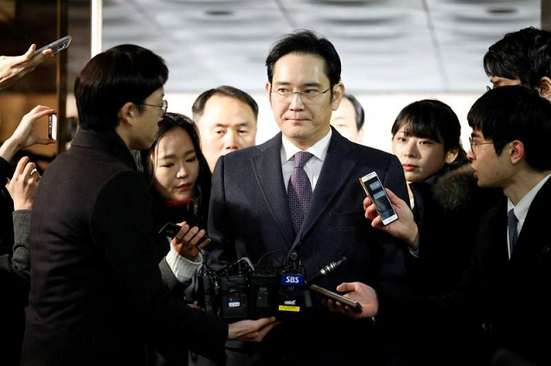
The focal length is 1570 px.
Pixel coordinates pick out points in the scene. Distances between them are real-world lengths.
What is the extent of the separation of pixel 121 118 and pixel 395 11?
816cm

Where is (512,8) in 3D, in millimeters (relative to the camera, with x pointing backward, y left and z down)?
(-11766, -1778, -1310)

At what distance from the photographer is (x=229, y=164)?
452cm

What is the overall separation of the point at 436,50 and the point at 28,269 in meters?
9.45

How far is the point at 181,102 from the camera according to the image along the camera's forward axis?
1524 cm

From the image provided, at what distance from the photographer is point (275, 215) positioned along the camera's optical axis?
430cm

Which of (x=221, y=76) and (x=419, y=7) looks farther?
(x=221, y=76)

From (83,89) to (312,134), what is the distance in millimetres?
923

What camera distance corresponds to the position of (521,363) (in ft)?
6.26

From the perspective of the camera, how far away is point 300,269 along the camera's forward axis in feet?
13.0

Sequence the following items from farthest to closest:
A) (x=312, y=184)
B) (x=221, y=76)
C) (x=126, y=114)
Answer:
(x=221, y=76)
(x=312, y=184)
(x=126, y=114)

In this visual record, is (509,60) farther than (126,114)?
Yes

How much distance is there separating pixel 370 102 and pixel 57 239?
1149 cm

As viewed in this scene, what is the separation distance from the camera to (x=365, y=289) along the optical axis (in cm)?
412

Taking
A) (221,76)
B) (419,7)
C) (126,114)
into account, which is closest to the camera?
(126,114)

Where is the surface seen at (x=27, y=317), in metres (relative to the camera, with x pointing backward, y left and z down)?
(-3.58, 0.56, 0.31)

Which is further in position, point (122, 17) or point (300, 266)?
point (122, 17)

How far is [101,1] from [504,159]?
220 inches

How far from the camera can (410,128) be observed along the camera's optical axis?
20.2ft

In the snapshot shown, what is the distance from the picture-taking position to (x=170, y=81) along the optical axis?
51.5 ft

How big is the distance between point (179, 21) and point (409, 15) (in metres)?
1.87

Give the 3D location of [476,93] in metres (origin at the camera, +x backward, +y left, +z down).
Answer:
(-16.64, -2.13, -0.95)

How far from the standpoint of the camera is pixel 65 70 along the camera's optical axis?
27.9 ft
